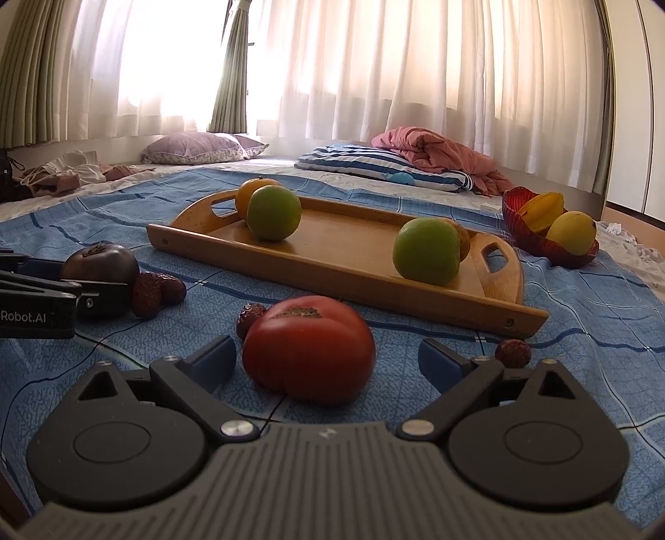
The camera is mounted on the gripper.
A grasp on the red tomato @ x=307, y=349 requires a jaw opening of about 57 millimeters.
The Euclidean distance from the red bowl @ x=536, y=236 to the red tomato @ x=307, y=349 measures 461 millimeters.
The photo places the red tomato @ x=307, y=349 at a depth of 116 millimeters.
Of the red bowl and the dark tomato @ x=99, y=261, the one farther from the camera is the red bowl.
